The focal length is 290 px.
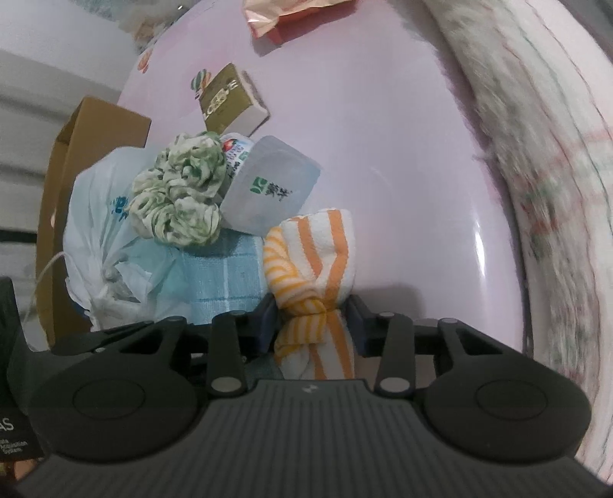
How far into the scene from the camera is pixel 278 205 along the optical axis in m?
0.179

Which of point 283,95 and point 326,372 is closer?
point 326,372

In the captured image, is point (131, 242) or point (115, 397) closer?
point (115, 397)

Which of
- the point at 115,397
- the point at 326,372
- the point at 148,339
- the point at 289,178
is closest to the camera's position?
the point at 115,397

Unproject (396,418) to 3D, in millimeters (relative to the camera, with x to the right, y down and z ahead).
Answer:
(17, 35, 46)

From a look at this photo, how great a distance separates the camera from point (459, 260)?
5.47 inches

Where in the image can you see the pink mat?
(383, 134)

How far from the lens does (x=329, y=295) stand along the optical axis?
0.427 feet

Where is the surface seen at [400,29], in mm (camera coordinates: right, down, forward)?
(70, -165, 168)

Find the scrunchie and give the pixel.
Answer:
(179, 195)

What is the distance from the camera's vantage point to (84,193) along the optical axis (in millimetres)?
202

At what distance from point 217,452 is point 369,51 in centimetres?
24.2

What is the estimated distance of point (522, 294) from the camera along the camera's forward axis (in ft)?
0.395

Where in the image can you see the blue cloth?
[226,272]

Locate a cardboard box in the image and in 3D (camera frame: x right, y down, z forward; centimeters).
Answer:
(77,161), at (-29.6, -10.1, 26.0)

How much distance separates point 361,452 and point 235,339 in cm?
5.0

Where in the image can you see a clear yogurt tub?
[272, 188]

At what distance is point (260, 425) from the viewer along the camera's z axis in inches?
1.78

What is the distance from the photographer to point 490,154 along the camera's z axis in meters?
0.134

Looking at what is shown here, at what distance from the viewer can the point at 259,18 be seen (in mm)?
197

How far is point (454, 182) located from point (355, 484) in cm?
15.3

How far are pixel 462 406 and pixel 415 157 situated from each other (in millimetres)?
144
